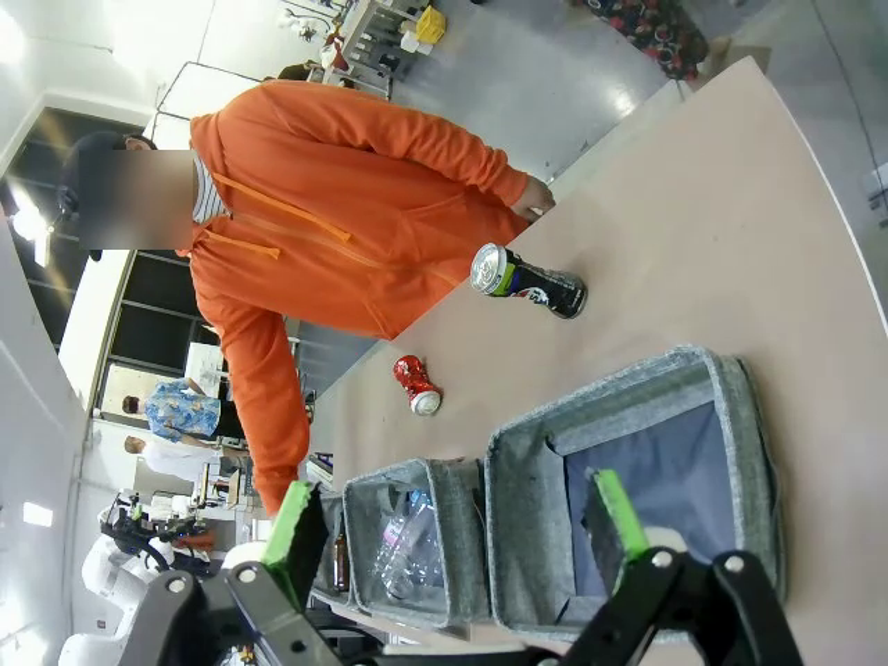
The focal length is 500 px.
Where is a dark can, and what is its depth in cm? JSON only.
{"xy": [527, 283], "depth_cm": 54.1}
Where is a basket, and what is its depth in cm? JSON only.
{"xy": [729, 416], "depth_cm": 30.2}
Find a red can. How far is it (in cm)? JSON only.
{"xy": [415, 385], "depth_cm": 84.2}
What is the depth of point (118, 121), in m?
4.699
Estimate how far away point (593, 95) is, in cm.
202.2
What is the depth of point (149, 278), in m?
5.665
